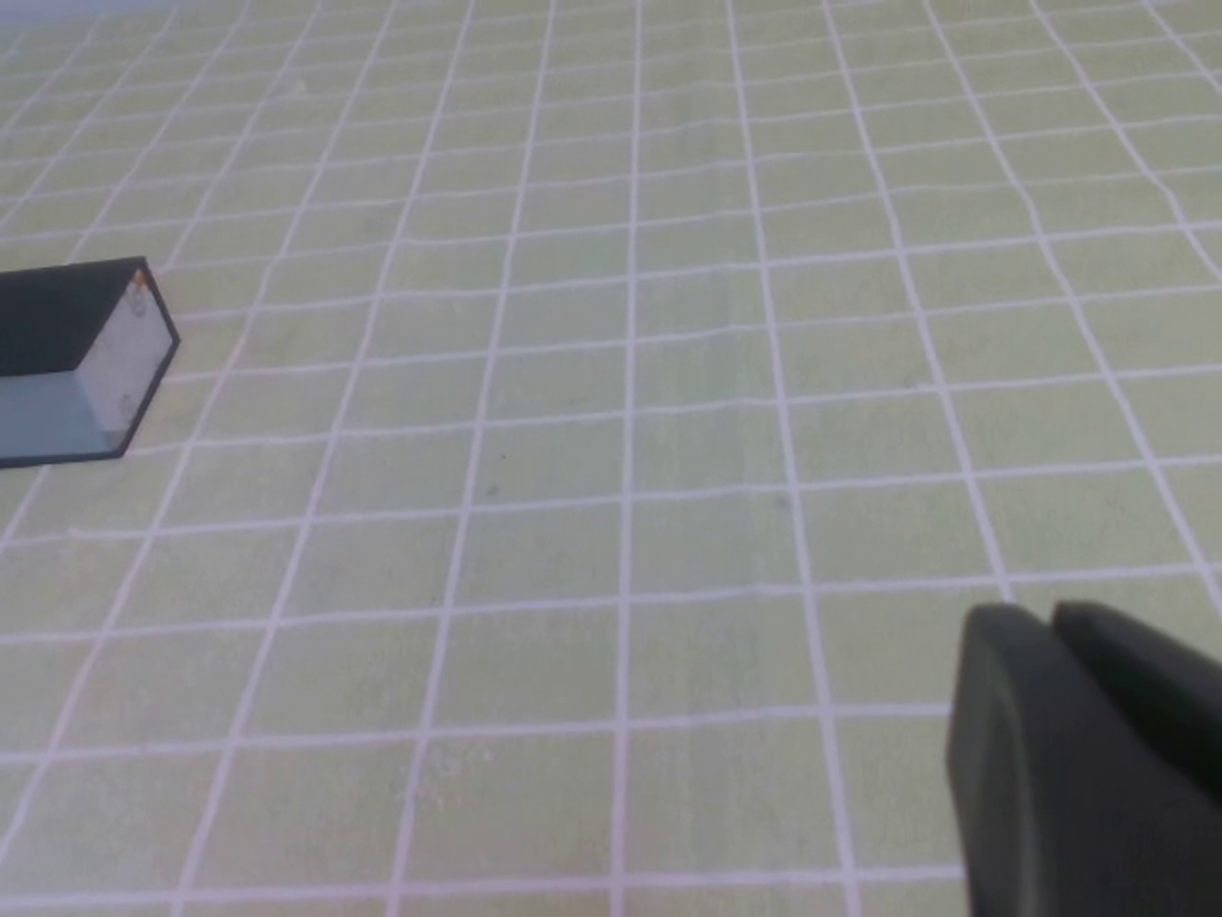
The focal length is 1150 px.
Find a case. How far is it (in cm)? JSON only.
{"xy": [75, 363], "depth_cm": 37.6}
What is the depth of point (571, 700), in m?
0.290
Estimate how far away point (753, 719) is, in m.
0.279
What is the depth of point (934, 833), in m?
0.251
